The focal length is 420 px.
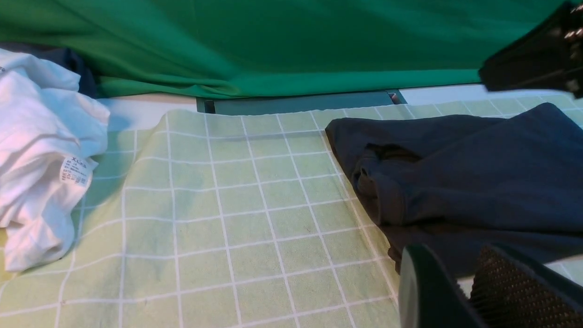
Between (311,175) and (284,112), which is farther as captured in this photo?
(284,112)

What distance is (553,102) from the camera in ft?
2.129

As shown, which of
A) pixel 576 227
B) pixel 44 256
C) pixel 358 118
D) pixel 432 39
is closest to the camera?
pixel 44 256

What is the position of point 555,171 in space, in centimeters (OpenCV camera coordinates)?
(29.9, 0.8, 47.8)

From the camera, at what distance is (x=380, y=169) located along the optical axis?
0.488 meters

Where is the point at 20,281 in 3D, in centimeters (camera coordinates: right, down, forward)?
(-22.4, 9.7, 35.1)

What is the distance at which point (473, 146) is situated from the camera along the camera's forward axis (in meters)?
0.498

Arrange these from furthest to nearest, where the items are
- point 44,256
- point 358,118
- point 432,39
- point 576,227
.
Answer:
point 432,39
point 358,118
point 576,227
point 44,256

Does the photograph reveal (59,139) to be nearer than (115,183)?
Yes

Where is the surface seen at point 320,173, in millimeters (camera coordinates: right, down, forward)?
(34, 11, 491)

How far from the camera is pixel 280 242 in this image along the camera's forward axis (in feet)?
1.369

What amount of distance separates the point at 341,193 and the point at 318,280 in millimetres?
114

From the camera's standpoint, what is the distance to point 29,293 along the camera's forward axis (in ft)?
1.119

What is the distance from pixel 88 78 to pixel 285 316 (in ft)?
1.211

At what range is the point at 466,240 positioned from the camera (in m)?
0.420

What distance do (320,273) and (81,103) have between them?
31.2 centimetres

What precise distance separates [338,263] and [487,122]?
299 mm

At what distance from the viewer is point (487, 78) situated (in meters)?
0.352

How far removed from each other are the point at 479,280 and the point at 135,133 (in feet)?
1.534

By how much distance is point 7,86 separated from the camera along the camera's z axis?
1.302 feet

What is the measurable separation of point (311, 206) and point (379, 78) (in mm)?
267

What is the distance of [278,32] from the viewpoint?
21.73 inches

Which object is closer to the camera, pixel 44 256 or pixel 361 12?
pixel 44 256
